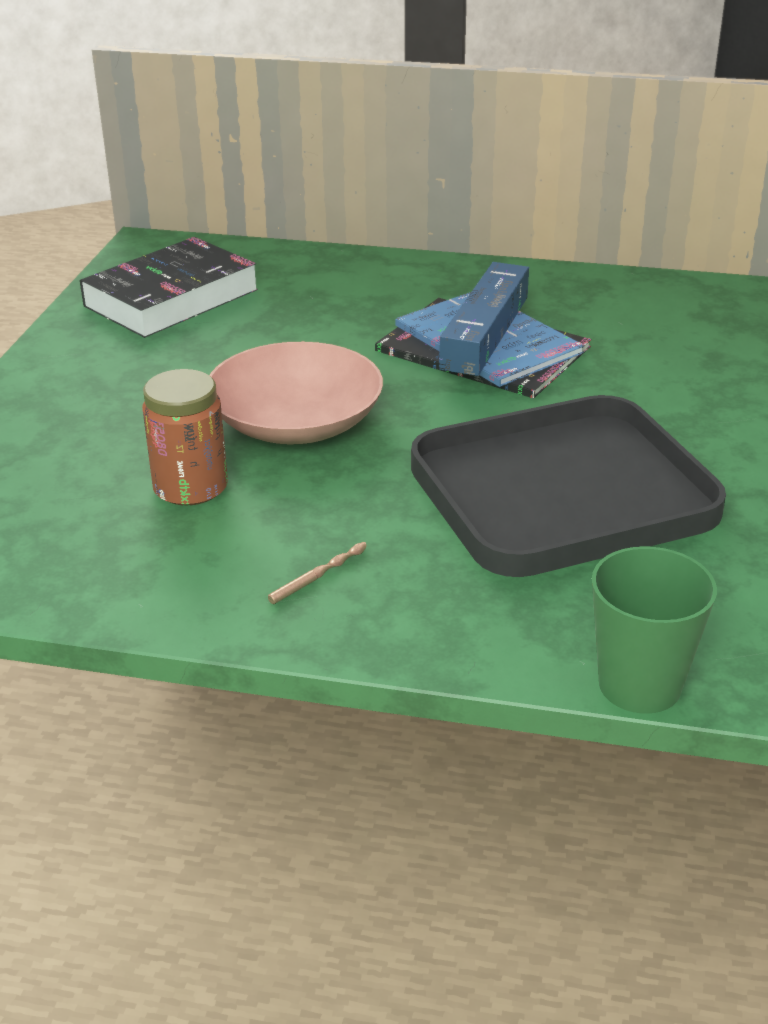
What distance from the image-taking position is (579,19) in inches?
163.90

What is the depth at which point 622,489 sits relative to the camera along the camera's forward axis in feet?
4.12

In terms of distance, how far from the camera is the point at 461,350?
139.6 centimetres

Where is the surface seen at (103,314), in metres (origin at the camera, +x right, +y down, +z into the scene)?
(-0.336, -0.236, 1.575)

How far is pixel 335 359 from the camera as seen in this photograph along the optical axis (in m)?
1.41

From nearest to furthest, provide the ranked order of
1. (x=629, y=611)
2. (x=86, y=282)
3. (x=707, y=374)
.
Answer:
(x=629, y=611)
(x=707, y=374)
(x=86, y=282)

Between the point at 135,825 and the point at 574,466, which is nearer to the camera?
the point at 574,466

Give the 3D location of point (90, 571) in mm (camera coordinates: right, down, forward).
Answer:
(-259, 53, 1163)

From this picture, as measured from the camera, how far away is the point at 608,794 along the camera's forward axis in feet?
6.44

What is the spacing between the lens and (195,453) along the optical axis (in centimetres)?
120.8

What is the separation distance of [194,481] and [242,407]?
0.17 meters

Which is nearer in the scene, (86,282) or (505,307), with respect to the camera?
(505,307)

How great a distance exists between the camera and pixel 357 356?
4.575 ft

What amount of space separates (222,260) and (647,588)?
804 mm

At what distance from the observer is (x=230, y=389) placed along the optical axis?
4.531 ft

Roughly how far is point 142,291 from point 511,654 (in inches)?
28.42

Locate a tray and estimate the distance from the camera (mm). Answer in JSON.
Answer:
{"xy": [564, 484], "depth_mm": 1264}

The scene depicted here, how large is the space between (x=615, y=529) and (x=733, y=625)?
0.14 m
